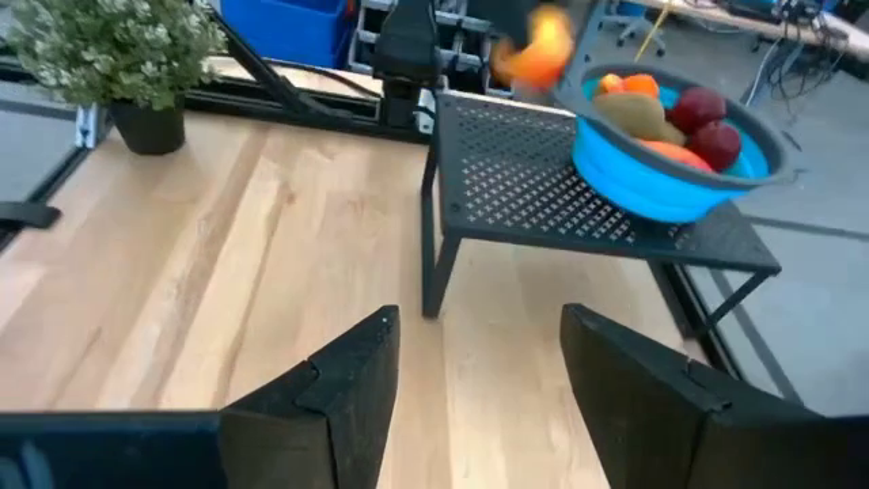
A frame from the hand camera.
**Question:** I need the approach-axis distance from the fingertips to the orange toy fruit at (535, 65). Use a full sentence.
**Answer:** In the pointing direction, the distance still to close between the jaws and the orange toy fruit at (535, 65) is 4.0 inches.

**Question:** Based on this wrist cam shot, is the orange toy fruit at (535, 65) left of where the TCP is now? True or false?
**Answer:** false

